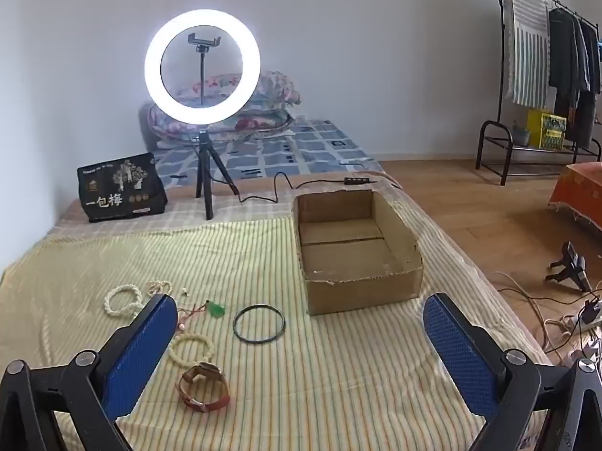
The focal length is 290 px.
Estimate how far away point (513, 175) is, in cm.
165.5
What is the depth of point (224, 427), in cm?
22.8
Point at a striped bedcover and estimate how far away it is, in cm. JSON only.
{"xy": [347, 408], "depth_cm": 24.7}
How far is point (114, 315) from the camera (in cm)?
35.6
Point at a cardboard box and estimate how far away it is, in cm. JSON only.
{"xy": [360, 258], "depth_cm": 47.1}
